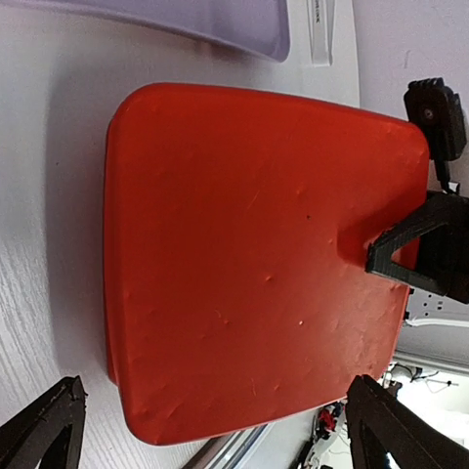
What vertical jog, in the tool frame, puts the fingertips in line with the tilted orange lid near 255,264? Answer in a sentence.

In the gripper's frame, the tilted orange lid near 255,264 sits relative to its pointing line, up or down, at 0.8 cm up.

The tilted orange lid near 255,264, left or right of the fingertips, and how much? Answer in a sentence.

The left/right gap between the gripper fingers and the tilted orange lid near 255,264 measures 1.8 cm right.

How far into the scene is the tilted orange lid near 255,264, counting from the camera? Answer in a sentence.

The estimated depth of the tilted orange lid near 255,264 from the camera is 15.1 cm.

